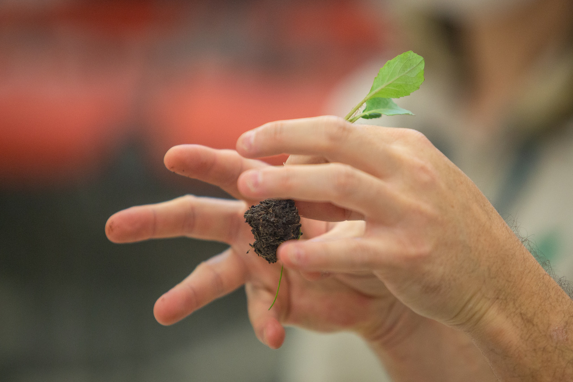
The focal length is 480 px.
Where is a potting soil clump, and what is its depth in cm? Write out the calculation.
Location: (272, 226)
Endpoints: (261, 256), (284, 199)
Apparent size = sqrt((284 - 261)^2 + (256 - 199)^2) = 61 px
Physical size: about 3.2 cm
Distance = focal length * physical size / apparent size = 480 * 3.2 / 61 = 25.2 cm
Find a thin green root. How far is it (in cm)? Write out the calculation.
Location: (277, 288)
Endpoints: (270, 310), (282, 266)
Apparent size = sqrt((282 - 270)^2 + (310 - 266)^2) = 46 px
Physical size: about 2.6 cm
Distance = focal length * physical size / apparent size = 480 * 2.6 / 46 = 27.1 cm
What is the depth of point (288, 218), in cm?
25.0
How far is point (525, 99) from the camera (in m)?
0.43
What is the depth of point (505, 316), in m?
0.23
